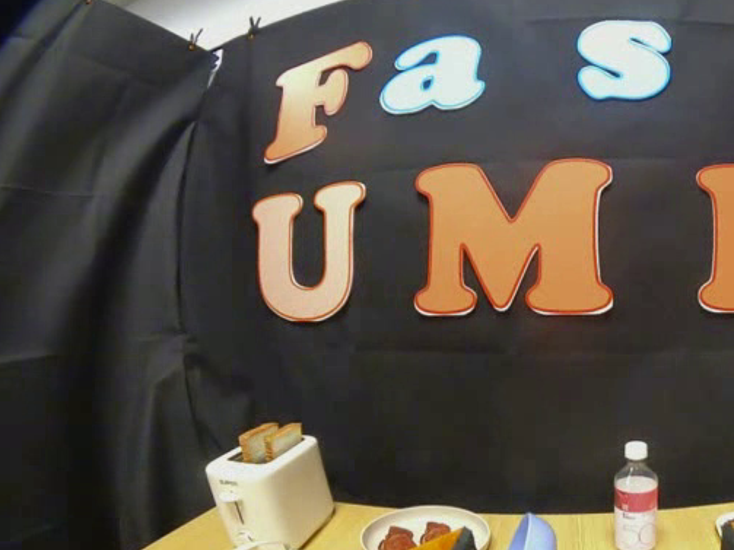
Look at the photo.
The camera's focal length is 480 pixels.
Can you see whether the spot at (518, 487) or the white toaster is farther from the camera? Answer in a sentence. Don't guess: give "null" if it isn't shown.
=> It would be the spot at (518, 487).
